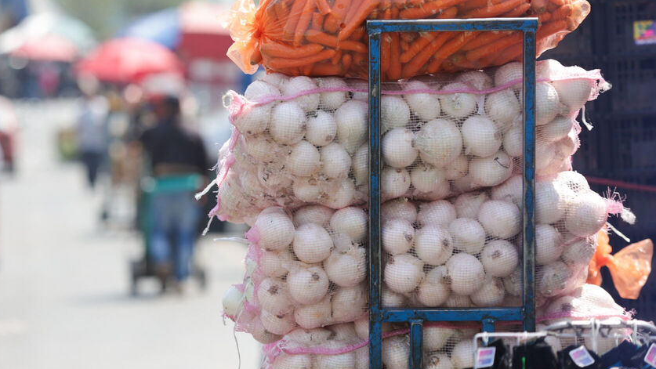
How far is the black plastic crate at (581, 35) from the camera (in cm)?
995.1
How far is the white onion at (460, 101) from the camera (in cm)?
761.5
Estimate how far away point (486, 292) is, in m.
7.577
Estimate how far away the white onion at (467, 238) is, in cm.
758.5
